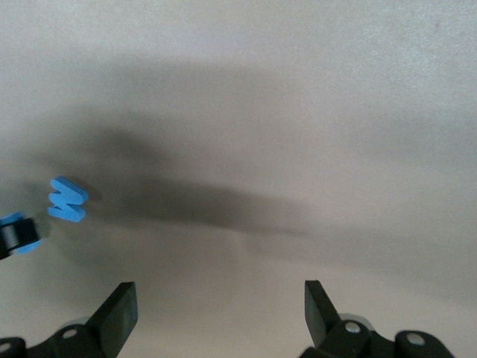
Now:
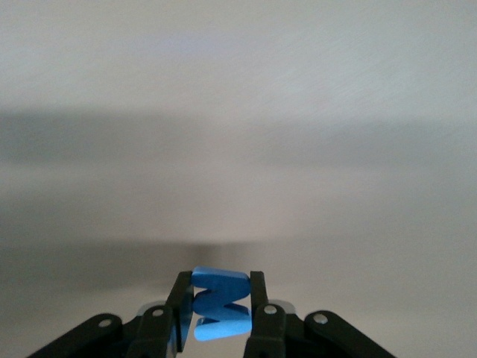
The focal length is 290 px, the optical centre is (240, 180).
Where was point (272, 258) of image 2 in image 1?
[334, 150]
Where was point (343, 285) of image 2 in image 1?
[405, 197]
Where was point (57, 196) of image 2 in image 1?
[149, 53]
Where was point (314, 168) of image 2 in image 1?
[401, 56]
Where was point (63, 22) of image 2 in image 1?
out of view
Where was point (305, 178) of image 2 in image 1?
[388, 66]
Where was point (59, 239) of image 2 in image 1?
[146, 95]
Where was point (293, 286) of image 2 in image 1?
[350, 186]
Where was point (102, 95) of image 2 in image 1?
out of view
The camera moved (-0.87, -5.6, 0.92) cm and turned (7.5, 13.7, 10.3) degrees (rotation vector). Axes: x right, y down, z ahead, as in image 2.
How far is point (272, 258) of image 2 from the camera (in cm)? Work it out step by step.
Same point in image 1: (334, 150)
Lens distortion: small
Corrected for the turn = (334, 150) rotated by (-7.5, -13.7, -10.3) degrees = (258, 179)
Parallax in y = 179 - 258 = -79 px
Pixels from centre = 179 - 180 = -1 px
Depth = (focal length * move down - pixels from centre * move ahead) / parallax = (290 * (-5.6) - (-1) * 0.92) / (-79) = (-1624 - (-0.92)) / (-79) = -1623.08 / (-79) = 20.5 cm
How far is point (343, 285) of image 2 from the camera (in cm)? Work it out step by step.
Same point in image 1: (405, 197)
Lens distortion: small
Corrected for the turn = (405, 197) rotated by (-7.5, -13.7, -10.3) degrees = (328, 211)
Parallax in y = 211 - 285 = -74 px
Pixels from centre = 211 - 180 = 31 px
Depth = (focal length * move down - pixels from centre * move ahead) / parallax = (290 * (-5.6) - 31 * 0.92) / (-74) = (-1624 - 28.52) / (-74) = -1652.52 / (-74) = 22.3 cm
